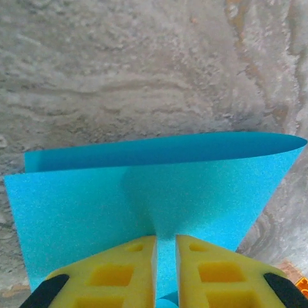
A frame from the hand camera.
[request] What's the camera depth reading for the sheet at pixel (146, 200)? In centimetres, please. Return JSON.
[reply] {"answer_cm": 8.0}
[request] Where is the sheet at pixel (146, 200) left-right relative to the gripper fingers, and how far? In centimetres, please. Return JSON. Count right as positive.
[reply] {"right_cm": -0.6}
